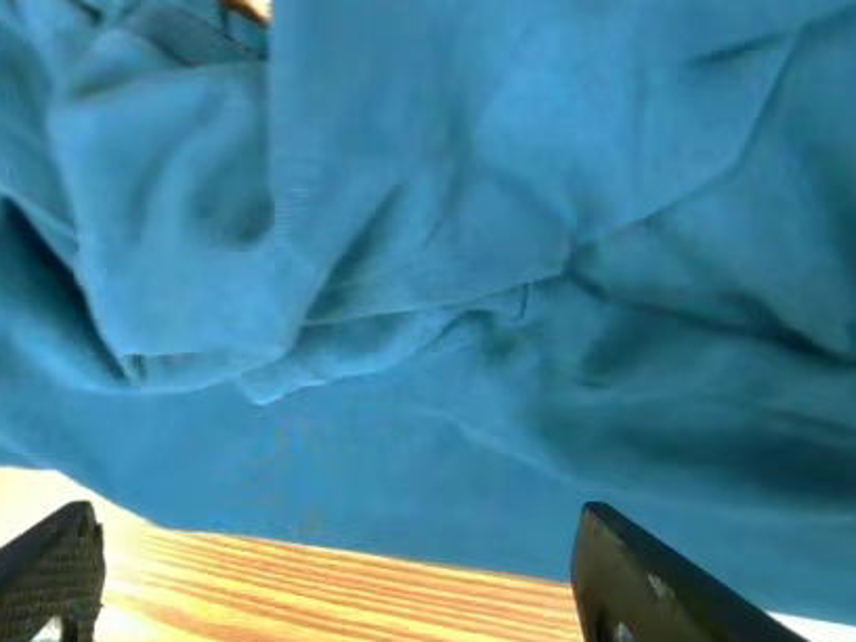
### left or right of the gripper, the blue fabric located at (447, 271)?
right

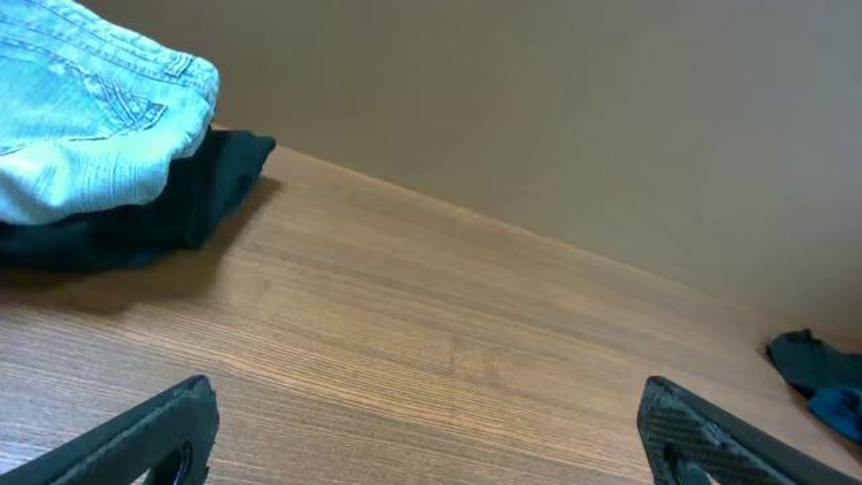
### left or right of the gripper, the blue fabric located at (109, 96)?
left

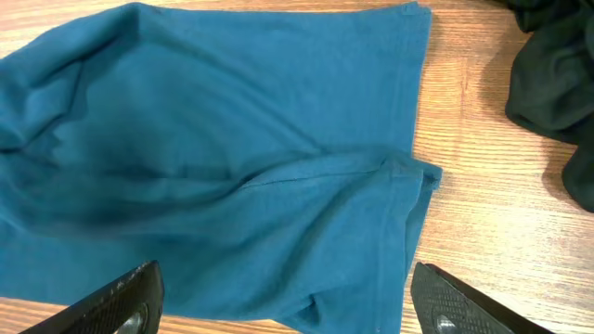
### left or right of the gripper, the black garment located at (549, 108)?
right

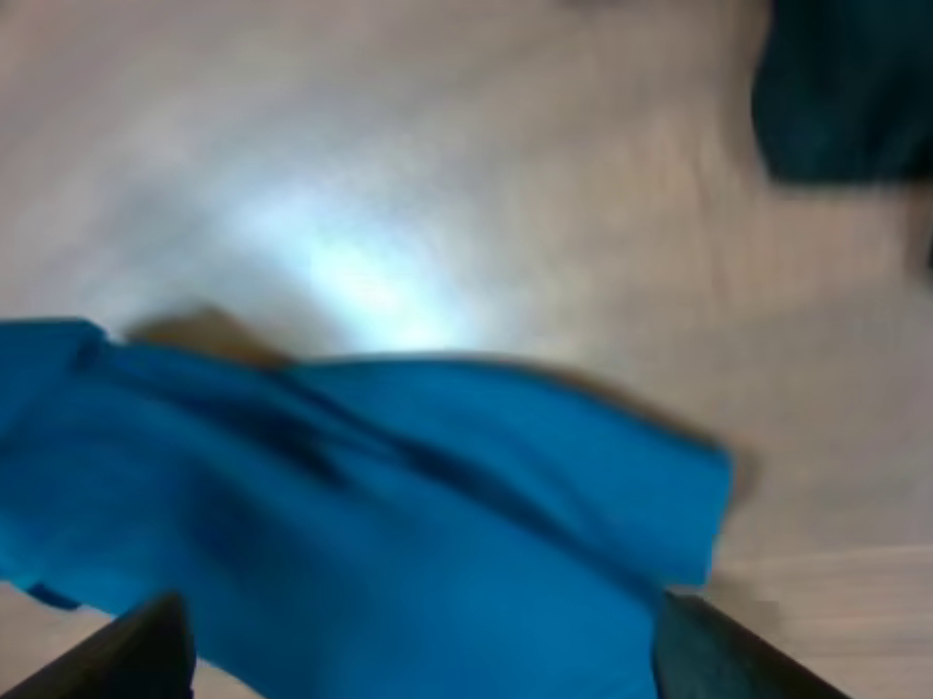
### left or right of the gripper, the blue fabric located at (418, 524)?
left

